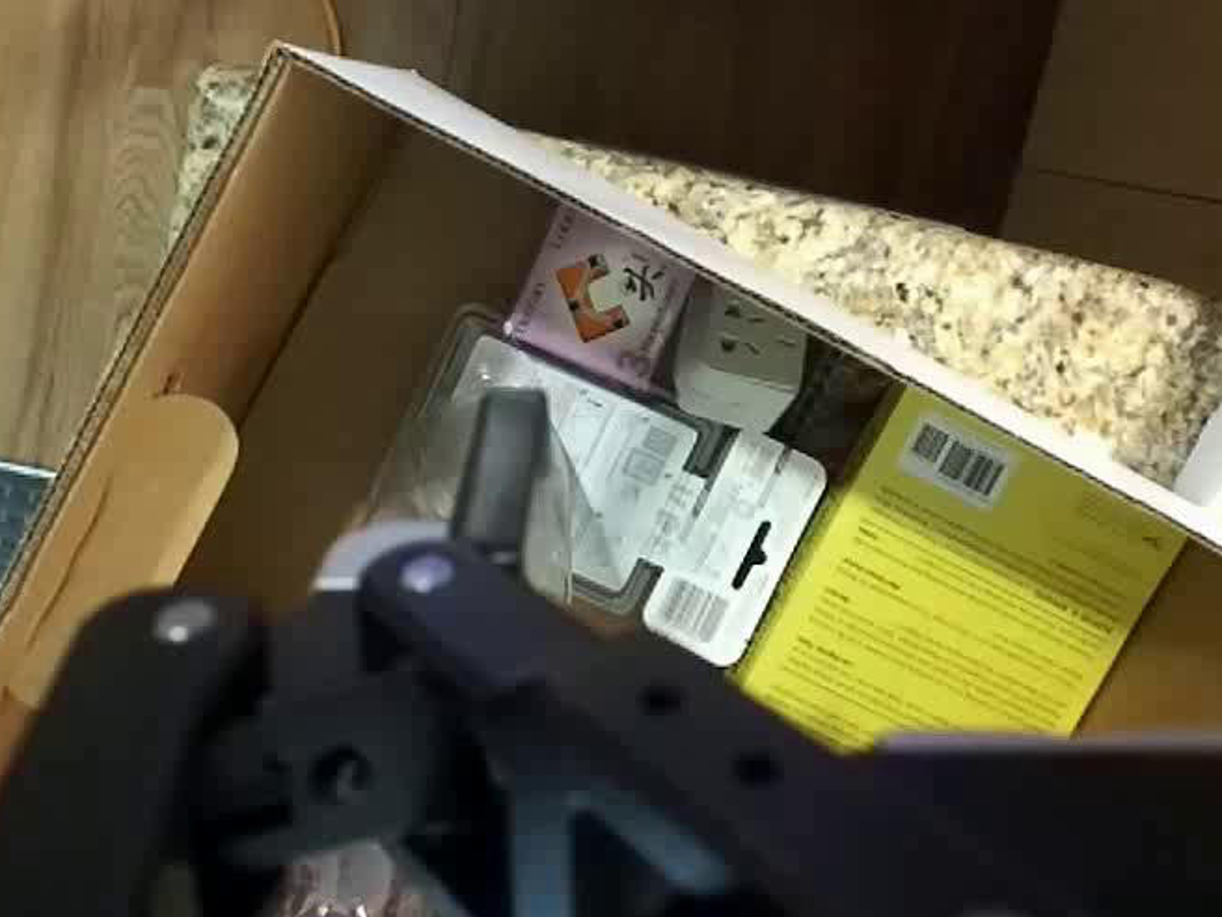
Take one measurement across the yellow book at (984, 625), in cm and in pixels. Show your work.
Actual size ≈ 14.3 cm
Edge pixels: (812, 529), (1096, 687)
Size in pixels = √((1096 - 812)² + (687 - 529)²) = 325 px
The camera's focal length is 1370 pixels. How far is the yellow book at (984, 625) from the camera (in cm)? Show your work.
Depth = focal length × actual size / size in pixels = 1370 × 14.3 / 325 = 60.3 cm
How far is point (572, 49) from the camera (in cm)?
143.9
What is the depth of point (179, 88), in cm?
142.7
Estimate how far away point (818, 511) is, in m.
0.592
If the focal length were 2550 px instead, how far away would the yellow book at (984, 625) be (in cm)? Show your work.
Depth = focal length × actual size / size in pixels = 2550 × 14.3 / 325 = 112.2 cm
